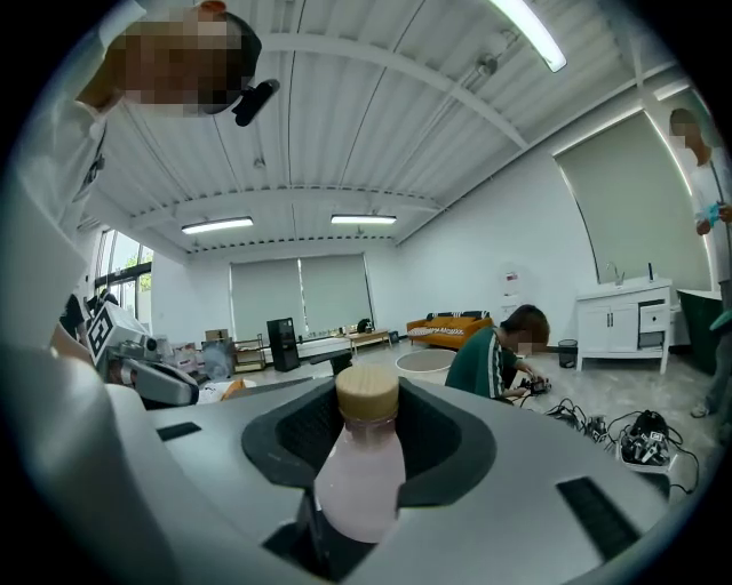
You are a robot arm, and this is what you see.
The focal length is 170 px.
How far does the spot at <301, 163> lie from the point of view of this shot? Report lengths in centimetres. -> Somewhere near 181.2 centimetres.
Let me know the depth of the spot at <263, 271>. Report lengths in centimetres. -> About 392.7 centimetres.
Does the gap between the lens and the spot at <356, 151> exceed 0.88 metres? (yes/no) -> Yes
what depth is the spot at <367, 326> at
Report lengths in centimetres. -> Around 429.6 centimetres.
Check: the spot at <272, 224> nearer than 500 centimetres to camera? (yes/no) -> Yes
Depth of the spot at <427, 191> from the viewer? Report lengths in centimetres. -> I'd estimate 282.8 centimetres.
